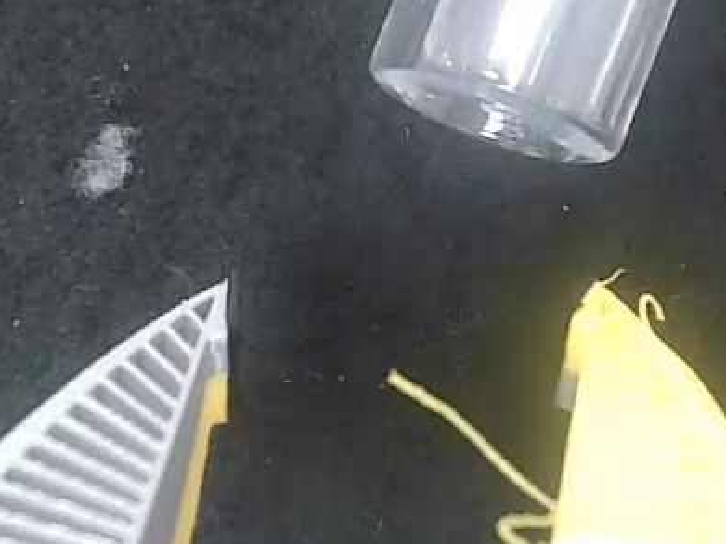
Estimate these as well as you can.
So how far away from us is the spot at pixel x=285, y=468 in this picture?
(A) 84.3 cm
(B) 15.7 cm
(C) 48.1 cm
(D) 27.5 cm

B

How far do you reckon the spot at pixel x=285, y=468 is from the spot at pixel x=242, y=195?
(A) 2.3 cm
(B) 5.0 cm
(C) 0.5 cm
(D) 1.1 cm

B

i need the depth for the spot at pixel x=388, y=0
(A) 15.3 cm
(B) 23.3 cm

A

i need the depth for the spot at pixel x=242, y=195
(A) 10.7 cm
(B) 7.5 cm
(C) 15.1 cm

C

how far away is the spot at pixel x=108, y=54 from the camera in this shot
(A) 21.1 cm
(B) 14.5 cm
(C) 10.0 cm

B

